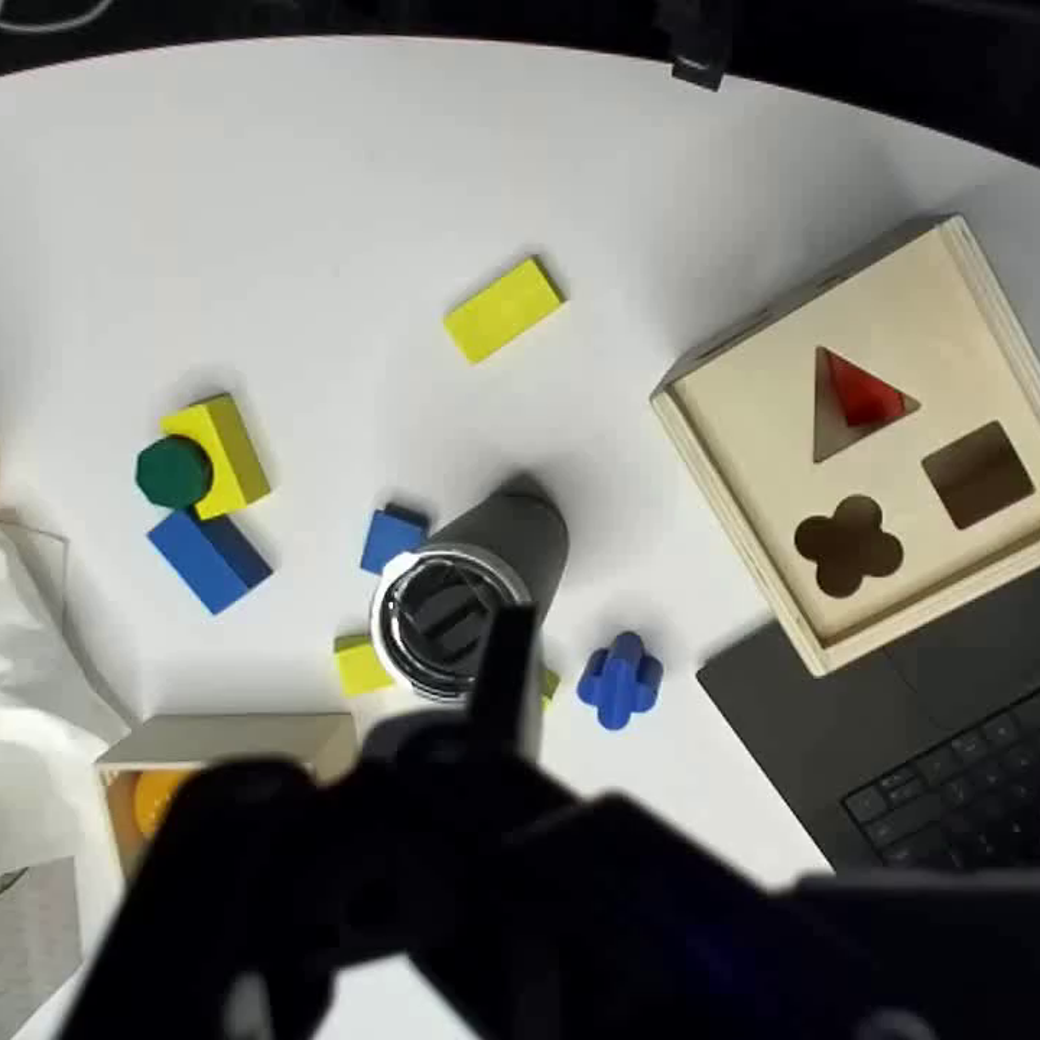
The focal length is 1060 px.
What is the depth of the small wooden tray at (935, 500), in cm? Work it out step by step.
Real span ≈ 14.6 cm
Edges: (725, 529), (1038, 361)
Apparent span = √((1038 − 725)² + (529 − 361)²) = 355 px
Depth = focal length × real span ÷ apparent span = 1060 × 14.6 ÷ 355 = 43.6 cm
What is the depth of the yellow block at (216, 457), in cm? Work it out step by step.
Real span ≈ 6.1 cm
Edges: (194, 404), (237, 508)
Apparent span = √((237 − 194)² + (508 − 404)²) = 113 px
Depth = focal length × real span ÷ apparent span = 1060 × 6.1 ÷ 113 = 57.2 cm
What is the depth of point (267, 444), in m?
0.600
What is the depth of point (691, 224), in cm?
54.2
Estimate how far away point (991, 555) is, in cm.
45.6
